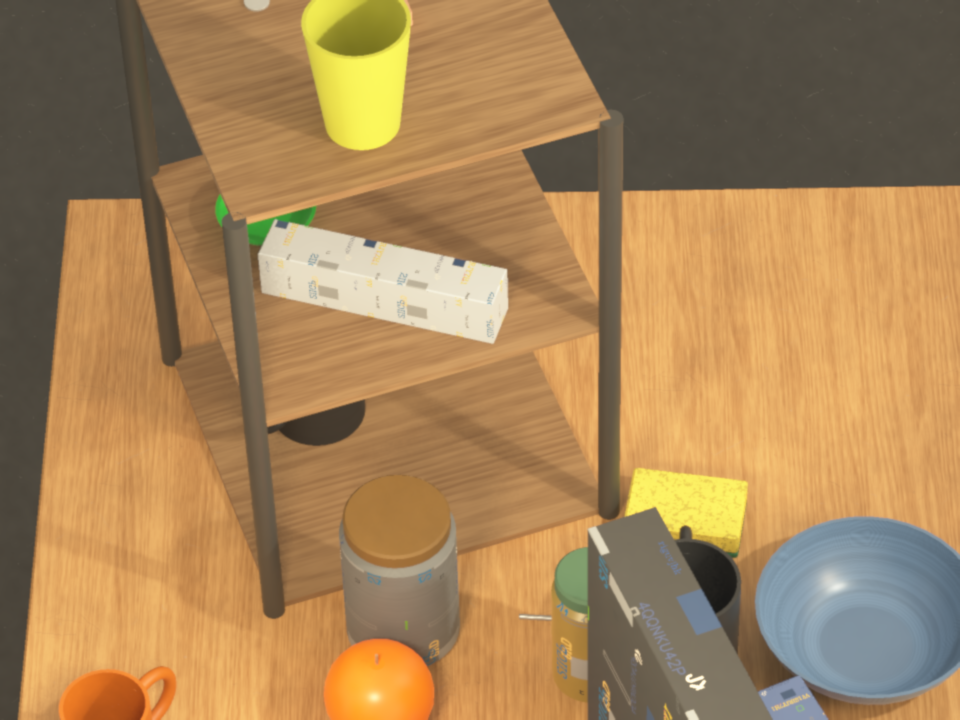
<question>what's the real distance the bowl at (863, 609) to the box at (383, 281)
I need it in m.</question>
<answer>0.47 metres.</answer>
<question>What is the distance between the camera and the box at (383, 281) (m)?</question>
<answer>2.86 metres.</answer>
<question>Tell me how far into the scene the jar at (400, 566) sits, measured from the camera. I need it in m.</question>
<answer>2.86 metres.</answer>
